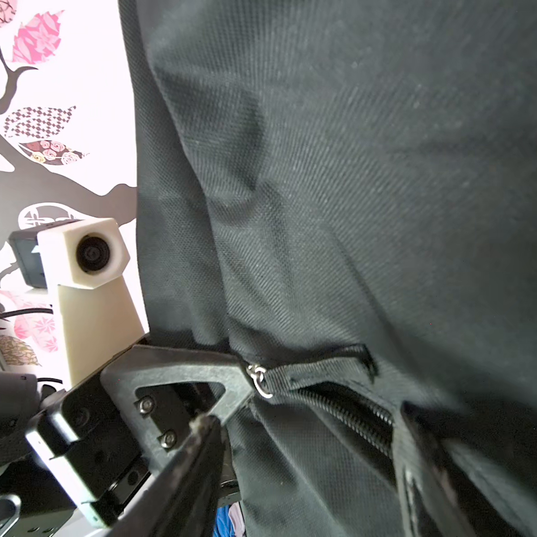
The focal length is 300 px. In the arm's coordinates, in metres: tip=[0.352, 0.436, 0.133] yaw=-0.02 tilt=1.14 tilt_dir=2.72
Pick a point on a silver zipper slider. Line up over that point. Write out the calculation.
Silver zipper slider: at (256, 370)
Going straight down, the gripper lands at: (367, 420)
Error right in the image ≈ -0.043 m
Error up in the image ≈ 0.004 m
Image right, in the arm's axes = (cos(yaw), sin(yaw)) = (cos(-0.02), sin(-0.02)) = (1.000, -0.020)
Image up, in the arm's axes = (-sin(yaw), cos(yaw)) = (0.020, 1.000)
Move = error right · image right + error up · image up = -0.043 · (1.000, -0.020) + 0.004 · (0.020, 1.000) = (-0.043, 0.005) m
Target = tip + move = (0.352, 0.436) + (-0.043, 0.005) = (0.309, 0.441) m
Distance to move = √((-0.043)² + 0.005²) = 0.043 m
Lined up to begin with (within 0.02 m)? 0.043 ≥ 0.02, so no
